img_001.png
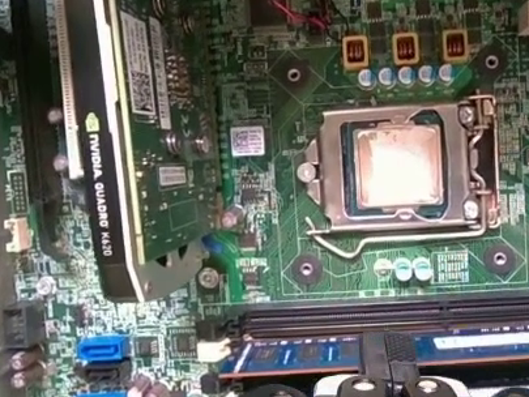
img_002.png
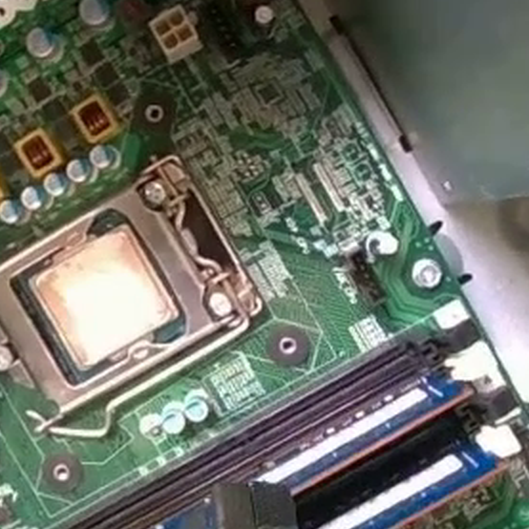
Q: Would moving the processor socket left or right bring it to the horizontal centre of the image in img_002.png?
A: right
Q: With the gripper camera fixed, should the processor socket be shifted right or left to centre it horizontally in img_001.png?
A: left
